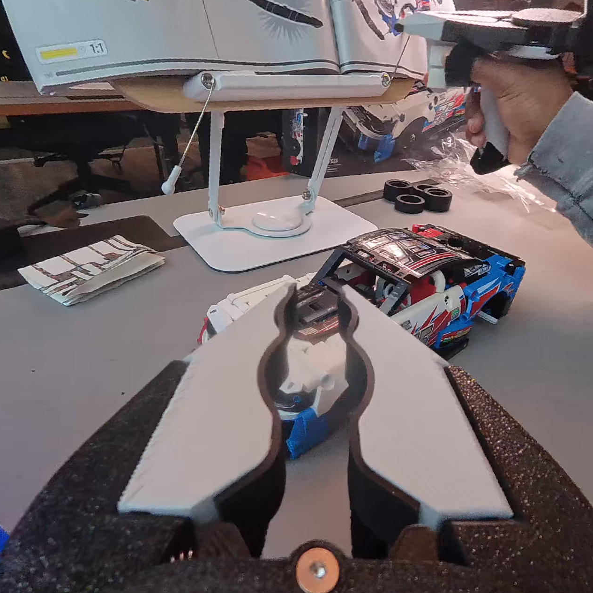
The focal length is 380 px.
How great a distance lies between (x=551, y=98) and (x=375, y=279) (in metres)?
0.216

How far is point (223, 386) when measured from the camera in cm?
8.8

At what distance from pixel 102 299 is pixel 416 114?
0.603 m

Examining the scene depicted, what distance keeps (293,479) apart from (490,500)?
0.530ft

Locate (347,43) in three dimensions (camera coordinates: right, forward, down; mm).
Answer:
(50, 379, -237)

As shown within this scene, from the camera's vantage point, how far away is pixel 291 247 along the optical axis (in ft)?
1.451

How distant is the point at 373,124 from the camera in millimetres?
664

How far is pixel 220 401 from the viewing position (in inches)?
3.29

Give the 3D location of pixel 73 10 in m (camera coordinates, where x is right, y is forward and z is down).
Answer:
(-0.152, 0.291, -0.195)

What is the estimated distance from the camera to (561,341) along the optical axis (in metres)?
0.305

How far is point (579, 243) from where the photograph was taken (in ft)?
1.562

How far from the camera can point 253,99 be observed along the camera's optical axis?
0.360 meters

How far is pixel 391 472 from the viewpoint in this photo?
66 millimetres

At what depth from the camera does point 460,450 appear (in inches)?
2.73

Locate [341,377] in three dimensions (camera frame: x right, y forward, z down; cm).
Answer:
(2.6, 21.2, 4.7)

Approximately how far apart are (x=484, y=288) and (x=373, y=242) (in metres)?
0.096
